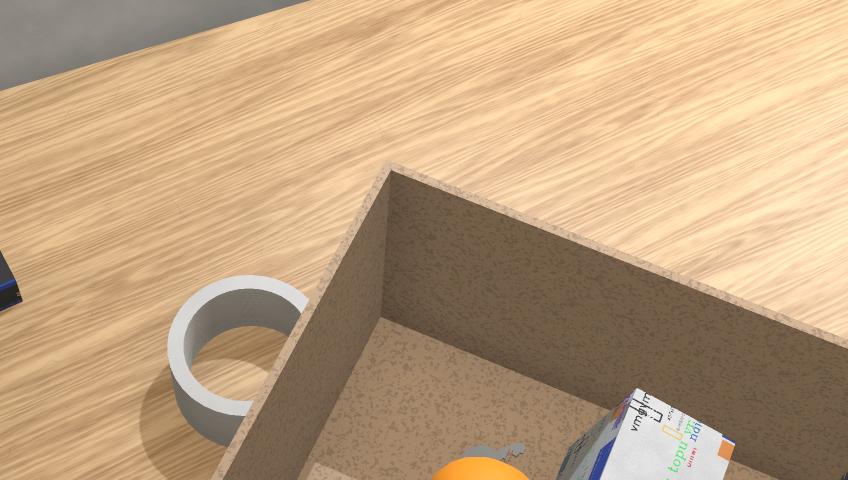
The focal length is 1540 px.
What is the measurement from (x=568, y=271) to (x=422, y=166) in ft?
0.74

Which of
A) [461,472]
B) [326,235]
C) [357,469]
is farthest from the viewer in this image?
[326,235]

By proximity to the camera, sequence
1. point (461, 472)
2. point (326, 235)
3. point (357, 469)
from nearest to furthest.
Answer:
point (461, 472)
point (357, 469)
point (326, 235)

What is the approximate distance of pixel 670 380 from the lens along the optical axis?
2.954ft

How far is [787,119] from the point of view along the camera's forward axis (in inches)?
42.96

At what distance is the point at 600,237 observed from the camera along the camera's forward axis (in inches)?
40.55

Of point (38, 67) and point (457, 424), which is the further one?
point (38, 67)

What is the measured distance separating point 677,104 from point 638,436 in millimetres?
341

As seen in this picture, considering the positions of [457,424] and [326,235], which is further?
[326,235]

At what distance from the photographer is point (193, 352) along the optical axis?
0.96 meters

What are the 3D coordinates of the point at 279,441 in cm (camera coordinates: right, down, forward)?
(-7.8, 10.9, 83.5)

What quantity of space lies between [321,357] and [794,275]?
349 millimetres

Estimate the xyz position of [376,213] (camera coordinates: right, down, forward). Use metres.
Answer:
(-0.026, -0.015, 0.851)

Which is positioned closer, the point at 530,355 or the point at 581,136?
the point at 530,355

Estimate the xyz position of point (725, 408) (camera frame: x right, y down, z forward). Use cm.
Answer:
(17.6, 9.9, 90.0)

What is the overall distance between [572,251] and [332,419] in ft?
0.67

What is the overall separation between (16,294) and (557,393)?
346mm

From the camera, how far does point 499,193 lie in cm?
104.4

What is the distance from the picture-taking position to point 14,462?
92.2cm

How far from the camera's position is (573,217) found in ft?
3.40

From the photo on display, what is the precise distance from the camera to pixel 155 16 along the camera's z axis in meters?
1.07

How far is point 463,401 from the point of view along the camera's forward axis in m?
0.96

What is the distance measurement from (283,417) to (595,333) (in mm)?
193
